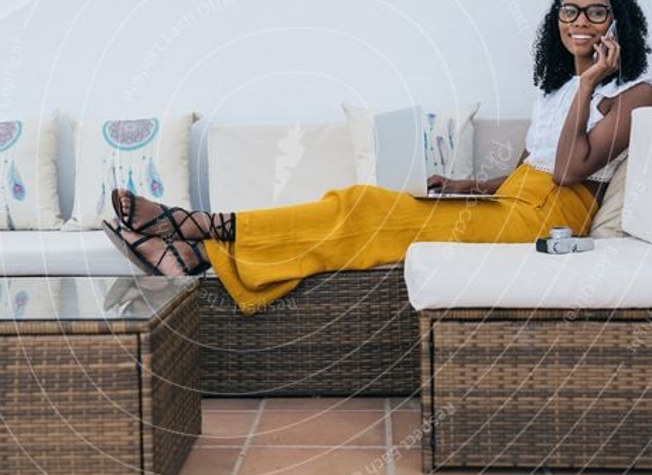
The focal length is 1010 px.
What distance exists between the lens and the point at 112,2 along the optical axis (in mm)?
3428

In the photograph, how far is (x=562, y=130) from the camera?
2.55m

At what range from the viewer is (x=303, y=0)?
344 cm

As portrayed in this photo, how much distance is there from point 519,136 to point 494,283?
128 centimetres

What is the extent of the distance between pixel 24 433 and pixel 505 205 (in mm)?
1324

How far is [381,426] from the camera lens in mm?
2381

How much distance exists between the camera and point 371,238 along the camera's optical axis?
2.55 m

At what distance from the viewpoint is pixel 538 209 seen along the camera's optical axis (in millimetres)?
2513

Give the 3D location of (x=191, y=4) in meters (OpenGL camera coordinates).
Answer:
(-0.46, 0.79, -3.42)

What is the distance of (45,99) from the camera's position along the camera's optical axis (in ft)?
11.2

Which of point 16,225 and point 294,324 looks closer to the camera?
point 294,324

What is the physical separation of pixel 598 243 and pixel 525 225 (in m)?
0.29

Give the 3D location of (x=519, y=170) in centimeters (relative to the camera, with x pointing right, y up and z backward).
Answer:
(51, 18, -270)

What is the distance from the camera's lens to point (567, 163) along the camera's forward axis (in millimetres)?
2504

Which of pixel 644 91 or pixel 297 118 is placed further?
pixel 297 118

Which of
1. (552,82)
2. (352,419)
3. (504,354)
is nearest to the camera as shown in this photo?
(504,354)

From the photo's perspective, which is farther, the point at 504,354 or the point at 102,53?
the point at 102,53

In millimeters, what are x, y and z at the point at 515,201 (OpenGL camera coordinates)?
(472, 91, -2548)

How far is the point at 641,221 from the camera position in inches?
90.3

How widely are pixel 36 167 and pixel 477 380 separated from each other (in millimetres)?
1786

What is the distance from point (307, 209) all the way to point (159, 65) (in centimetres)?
117

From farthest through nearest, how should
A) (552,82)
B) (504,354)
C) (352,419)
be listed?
(552,82) > (352,419) > (504,354)

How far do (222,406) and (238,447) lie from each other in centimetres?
40
